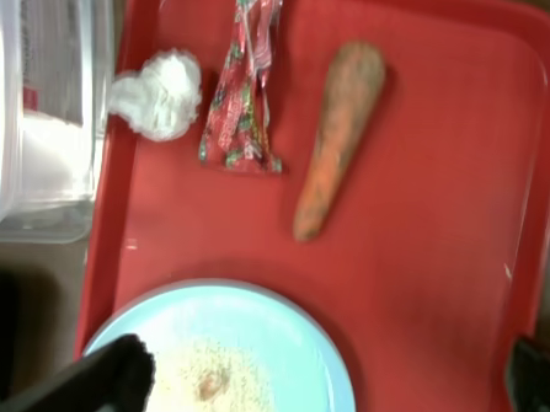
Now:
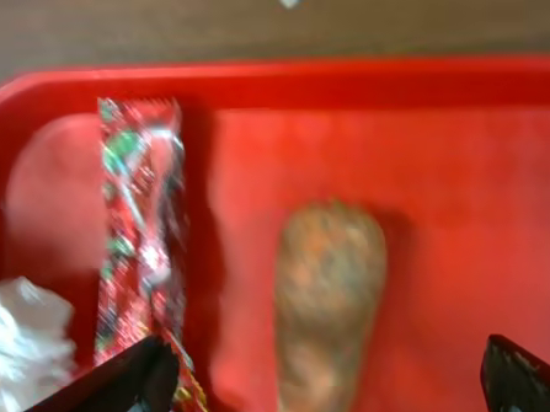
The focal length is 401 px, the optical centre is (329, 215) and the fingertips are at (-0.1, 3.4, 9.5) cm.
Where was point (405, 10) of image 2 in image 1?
out of view
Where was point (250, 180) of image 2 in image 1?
[312, 33]
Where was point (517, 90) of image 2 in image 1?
[462, 11]
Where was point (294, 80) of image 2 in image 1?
out of view
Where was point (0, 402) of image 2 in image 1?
[169, 113]
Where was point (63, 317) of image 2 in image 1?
[199, 81]
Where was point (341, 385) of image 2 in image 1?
[352, 136]
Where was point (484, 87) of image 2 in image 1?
[446, 5]
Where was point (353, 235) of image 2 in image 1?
[374, 56]
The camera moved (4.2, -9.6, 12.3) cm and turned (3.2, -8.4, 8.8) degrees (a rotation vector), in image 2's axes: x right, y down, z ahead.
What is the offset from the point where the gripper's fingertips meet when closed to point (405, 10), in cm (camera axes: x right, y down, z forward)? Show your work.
Match in image 1: out of view, so can't triangulate
Depth ≈ 15.7 cm
Right of the camera = (x - centre x) * depth / focal length = (405 - 329) * 15.7 / 401 = 3.0 cm
Down from the camera = (y - centre y) * depth / focal length = (10 - 215) * 15.7 / 401 = -8.0 cm
From the fingertips = (right, down, depth) - fingertips = (3.0, -8.0, 15.7) - (-0.1, 3.4, 9.5) = (3.1, -11.4, 6.2) cm
Is that point where the fingertips would close? no
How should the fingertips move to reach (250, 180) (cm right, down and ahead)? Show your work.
Match in image 1: (312, 33)
Lens distortion: small
Corrected for the turn = (312, 33) rotated by (-3.2, 8.4, -8.8) degrees = (345, 60)
Parallax in y = 60 - 180 = -120 px
Pixels from centre = 60 - 215 = -155 px
Depth = (focal length * move down - pixels from centre * move ahead) / parallax = (401 * (-9.6) - (-155) * 12.3) / (-120) = (-3849.6 - (-1906.5)) / (-120) = -1943.1 / (-120) = 16.2 cm
Right of the camera = (x - centre x) * depth / focal length = (250 - 329) * 16.2 / 401 = -3.2 cm
Down from the camera = (y - centre y) * depth / focal length = (180 - 215) * 16.2 / 401 = -1.4 cm
From the fingertips = (right, down, depth) - fingertips = (-3.2, -1.4, 16.2) - (-0.1, 3.4, 9.5) = (-3.1, -4.8, 6.7) cm
Is that point where the fingertips would close? no
